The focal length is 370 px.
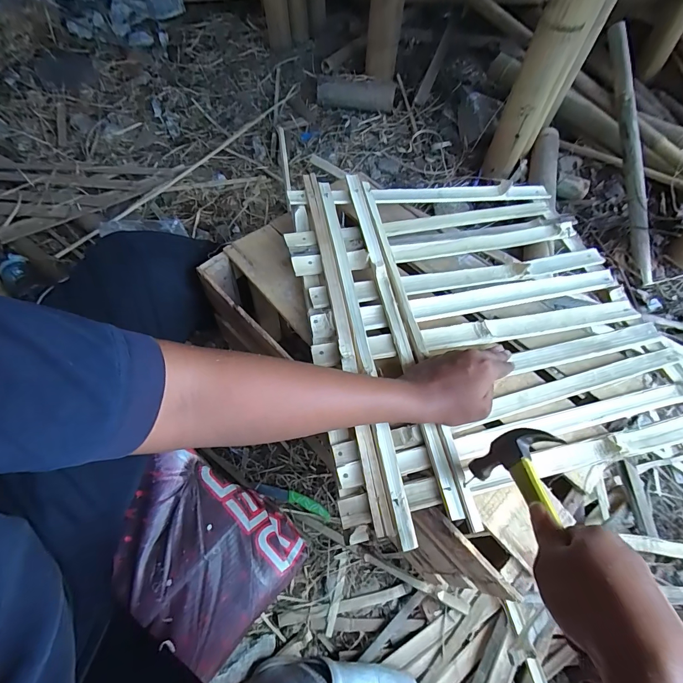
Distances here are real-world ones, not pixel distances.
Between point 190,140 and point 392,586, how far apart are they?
1300 millimetres

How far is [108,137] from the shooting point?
1.109 metres

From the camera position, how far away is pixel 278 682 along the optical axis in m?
0.555

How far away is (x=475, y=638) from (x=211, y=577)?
0.489 m

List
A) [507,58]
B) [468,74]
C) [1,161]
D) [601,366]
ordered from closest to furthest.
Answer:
[601,366] → [1,161] → [507,58] → [468,74]

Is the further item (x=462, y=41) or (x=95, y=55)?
(x=462, y=41)

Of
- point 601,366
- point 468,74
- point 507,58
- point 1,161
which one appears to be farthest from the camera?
point 468,74

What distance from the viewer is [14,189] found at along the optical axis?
0.907 metres

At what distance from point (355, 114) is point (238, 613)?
134.0 cm

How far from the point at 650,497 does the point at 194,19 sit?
2.047m

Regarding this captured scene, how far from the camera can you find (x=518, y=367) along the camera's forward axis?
0.499 m

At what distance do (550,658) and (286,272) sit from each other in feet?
2.638

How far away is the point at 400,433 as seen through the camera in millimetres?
443

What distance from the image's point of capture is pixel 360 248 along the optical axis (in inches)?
21.89

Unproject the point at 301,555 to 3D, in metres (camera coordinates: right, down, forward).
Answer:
(-0.057, 0.305, 0.525)

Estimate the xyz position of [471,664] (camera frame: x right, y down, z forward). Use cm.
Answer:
(22.2, 54.9, 62.6)

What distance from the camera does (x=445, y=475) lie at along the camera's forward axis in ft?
1.372

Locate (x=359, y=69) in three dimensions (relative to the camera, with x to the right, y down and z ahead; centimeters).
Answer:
(6.2, -93.1, 126.0)

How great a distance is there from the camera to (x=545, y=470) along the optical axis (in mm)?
434

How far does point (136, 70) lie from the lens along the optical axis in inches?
48.26

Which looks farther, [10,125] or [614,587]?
[10,125]

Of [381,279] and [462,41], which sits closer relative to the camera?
[381,279]

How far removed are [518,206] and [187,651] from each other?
2.678 feet
